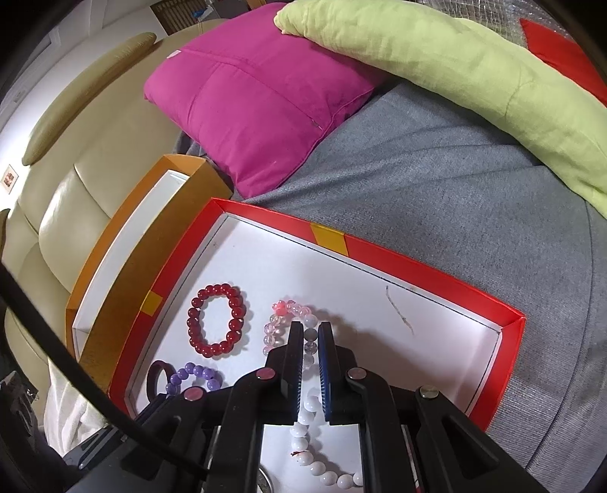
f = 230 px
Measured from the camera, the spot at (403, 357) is 11.2 centimeters away.
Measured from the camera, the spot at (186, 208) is 22.5 centimeters away.
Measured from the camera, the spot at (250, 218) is 19.5 centimeters away.
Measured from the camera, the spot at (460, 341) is 10.2 centimeters away.
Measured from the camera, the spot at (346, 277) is 14.6 centimeters away.
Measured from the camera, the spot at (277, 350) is 9.3 centimeters away.
